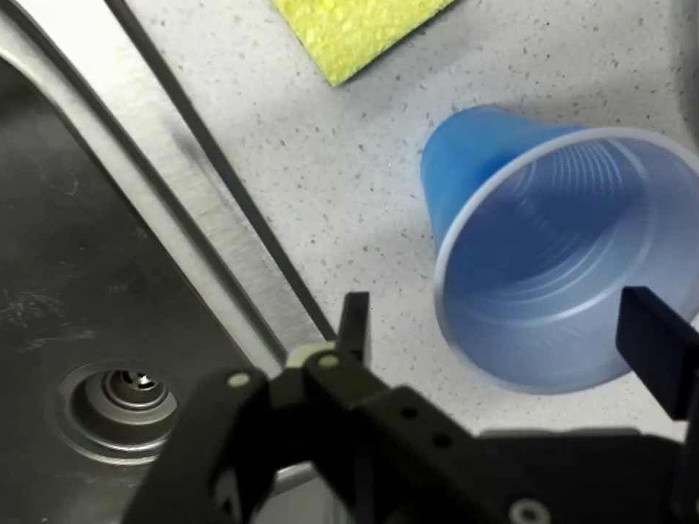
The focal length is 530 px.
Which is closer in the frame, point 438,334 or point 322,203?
point 322,203

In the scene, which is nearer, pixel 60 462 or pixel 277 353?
pixel 277 353

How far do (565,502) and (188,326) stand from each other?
31.2 cm

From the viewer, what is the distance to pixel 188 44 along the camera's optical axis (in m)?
0.23

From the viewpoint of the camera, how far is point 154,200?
0.26 metres

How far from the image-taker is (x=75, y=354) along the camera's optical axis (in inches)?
14.86

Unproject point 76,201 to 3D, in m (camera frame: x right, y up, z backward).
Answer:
(-0.148, 0.033, -0.306)

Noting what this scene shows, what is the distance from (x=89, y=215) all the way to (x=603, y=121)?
0.920 ft

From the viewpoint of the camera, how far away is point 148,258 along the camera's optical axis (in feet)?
1.08

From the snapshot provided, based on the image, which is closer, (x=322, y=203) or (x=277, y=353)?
(x=322, y=203)

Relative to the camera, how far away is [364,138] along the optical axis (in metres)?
0.25

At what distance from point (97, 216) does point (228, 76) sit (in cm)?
12.8

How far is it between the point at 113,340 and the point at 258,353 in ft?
0.43

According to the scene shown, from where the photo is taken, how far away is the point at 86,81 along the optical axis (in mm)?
235

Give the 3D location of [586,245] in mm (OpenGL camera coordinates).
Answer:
(99, 7, -216)

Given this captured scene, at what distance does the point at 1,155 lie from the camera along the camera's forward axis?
0.28 m

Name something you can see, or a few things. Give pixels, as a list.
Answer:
- cup [472,160]

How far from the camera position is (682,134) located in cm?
26.2
